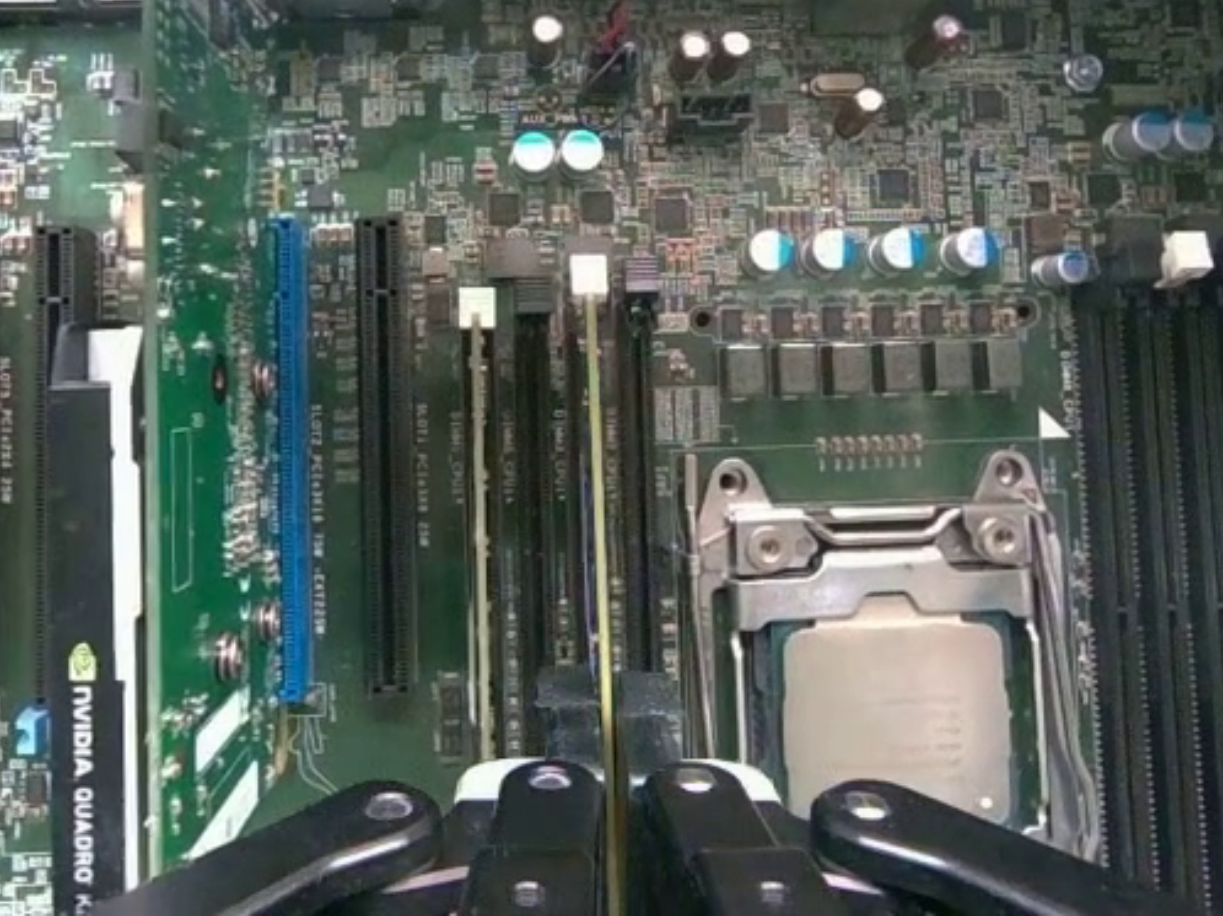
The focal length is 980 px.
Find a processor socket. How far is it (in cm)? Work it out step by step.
Pixel: (890, 671)
Endpoints: (784, 707), (1008, 707)
Size in pixels = 1008 - 784 = 224 px
Physical size ≈ 4.4 cm
Depth = focal length * physical size / size in pixels = 980 * 4.4 / 224 = 19.2 cm
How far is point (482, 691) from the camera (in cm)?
17.6
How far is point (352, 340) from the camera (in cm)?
19.3
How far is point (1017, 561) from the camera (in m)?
0.189
